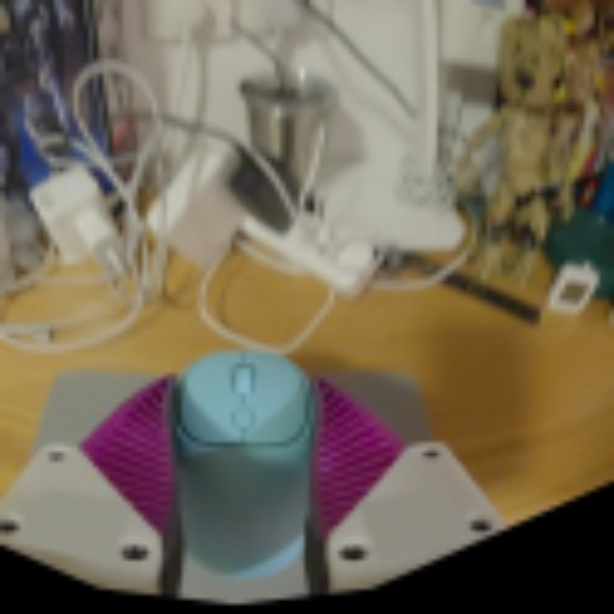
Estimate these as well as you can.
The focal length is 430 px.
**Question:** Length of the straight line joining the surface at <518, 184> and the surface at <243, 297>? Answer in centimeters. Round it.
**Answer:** 27cm

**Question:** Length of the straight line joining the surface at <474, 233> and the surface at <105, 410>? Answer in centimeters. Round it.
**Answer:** 36cm

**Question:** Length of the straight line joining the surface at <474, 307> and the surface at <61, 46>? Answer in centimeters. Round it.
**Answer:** 43cm

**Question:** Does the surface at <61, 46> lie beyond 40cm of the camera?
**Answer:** no

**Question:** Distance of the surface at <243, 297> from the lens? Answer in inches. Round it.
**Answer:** 14in

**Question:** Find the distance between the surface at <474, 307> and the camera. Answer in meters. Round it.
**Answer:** 0.37m

